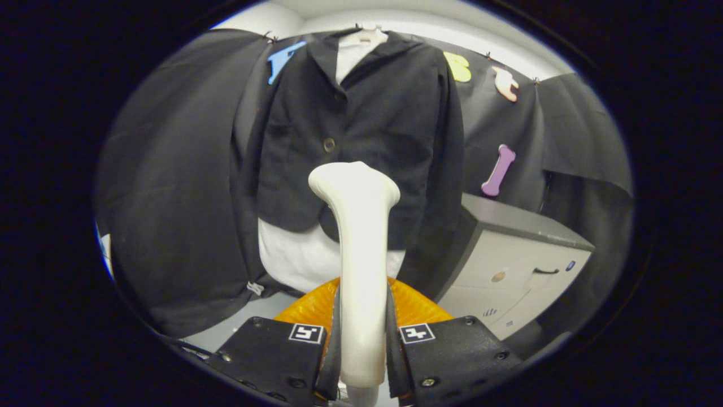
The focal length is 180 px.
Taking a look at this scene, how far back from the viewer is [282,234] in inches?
13.78

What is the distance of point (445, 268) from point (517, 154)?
850 mm

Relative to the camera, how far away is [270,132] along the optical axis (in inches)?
12.63

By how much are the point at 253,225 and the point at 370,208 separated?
1.097 meters

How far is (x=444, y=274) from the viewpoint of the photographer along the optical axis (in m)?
0.335

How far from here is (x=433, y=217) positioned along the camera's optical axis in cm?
36.2

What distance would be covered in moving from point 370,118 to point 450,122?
177 mm

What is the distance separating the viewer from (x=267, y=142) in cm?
32.7

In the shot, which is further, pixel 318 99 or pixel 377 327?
pixel 318 99

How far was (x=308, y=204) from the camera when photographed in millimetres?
325

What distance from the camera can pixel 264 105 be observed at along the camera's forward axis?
1.015 feet

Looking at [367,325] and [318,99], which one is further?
[318,99]

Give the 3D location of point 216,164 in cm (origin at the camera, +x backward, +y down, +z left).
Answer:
(-60.3, -22.5, 69.8)

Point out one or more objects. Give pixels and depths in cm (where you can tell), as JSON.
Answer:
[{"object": "grey cabinet", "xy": [519, 265]}, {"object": "round button", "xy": [329, 145], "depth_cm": 30.8}, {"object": "white hanger", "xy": [370, 35]}, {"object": "white garment steamer", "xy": [358, 237], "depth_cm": 13.3}, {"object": "black cloth wall", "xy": [169, 186]}, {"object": "dark jacket", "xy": [361, 135], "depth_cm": 29.9}]

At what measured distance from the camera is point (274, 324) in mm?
60

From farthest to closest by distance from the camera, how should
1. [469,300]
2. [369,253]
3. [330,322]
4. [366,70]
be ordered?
[469,300], [366,70], [369,253], [330,322]

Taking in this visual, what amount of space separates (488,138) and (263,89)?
3.906 feet

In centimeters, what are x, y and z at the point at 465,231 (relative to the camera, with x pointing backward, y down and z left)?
(-29.9, 5.3, -18.2)
